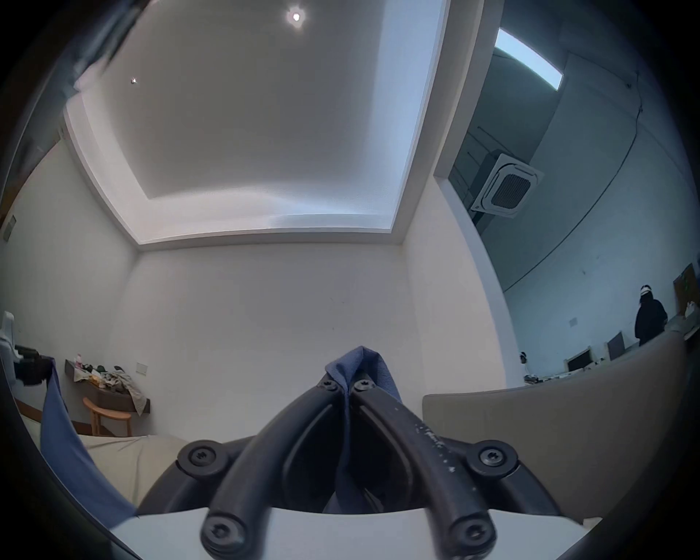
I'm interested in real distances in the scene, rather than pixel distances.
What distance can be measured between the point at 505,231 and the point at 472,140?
7.766ft

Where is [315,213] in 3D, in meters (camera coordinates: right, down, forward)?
(-0.362, -0.690, 2.051)

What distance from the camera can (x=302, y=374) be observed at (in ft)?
4.42

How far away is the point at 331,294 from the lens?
168.8cm

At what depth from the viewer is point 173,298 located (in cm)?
152.1

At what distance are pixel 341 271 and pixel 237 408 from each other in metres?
1.40

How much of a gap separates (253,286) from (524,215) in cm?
535.5

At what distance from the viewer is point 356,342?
4.915ft

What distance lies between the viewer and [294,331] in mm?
1504

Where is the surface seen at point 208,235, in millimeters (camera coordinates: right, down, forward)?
(-1437, -456, 1758)

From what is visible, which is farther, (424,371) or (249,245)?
(249,245)

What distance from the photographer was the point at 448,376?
105.6 centimetres

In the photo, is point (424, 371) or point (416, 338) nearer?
point (424, 371)

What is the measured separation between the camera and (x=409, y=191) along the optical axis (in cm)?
146.3

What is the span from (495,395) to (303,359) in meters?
1.22

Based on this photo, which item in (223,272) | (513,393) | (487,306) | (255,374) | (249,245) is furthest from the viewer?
(249,245)

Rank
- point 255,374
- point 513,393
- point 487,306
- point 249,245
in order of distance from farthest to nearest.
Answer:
point 249,245
point 255,374
point 487,306
point 513,393

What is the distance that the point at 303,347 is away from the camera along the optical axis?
145.1 centimetres

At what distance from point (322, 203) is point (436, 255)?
1.23 m

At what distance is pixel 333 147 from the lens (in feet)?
4.67

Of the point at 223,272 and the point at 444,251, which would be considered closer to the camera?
the point at 444,251

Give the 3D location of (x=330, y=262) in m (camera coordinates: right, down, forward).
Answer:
(-0.177, -0.161, 1.846)

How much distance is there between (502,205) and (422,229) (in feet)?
7.65
